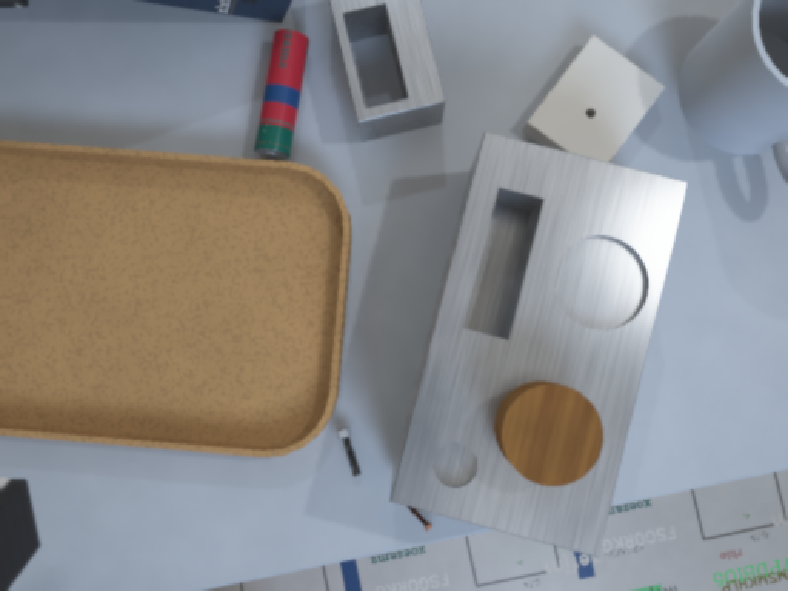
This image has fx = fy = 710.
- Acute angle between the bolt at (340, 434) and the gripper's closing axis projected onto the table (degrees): 72°
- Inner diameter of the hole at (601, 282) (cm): 4.5 centimetres
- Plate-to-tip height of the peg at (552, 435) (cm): 2.6 centimetres
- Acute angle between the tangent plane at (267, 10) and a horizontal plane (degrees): 90°
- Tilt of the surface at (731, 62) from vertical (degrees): 0°
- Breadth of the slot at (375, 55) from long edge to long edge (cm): 2.4 centimetres
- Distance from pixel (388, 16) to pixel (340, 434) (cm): 23.3 centimetres
